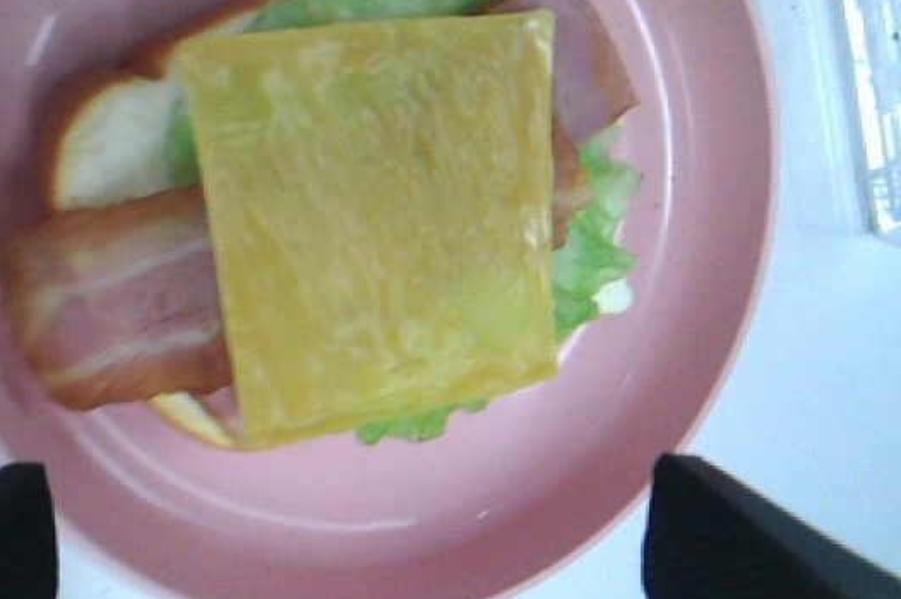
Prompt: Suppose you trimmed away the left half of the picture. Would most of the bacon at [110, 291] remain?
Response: no

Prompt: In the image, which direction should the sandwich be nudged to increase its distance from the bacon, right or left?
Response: right

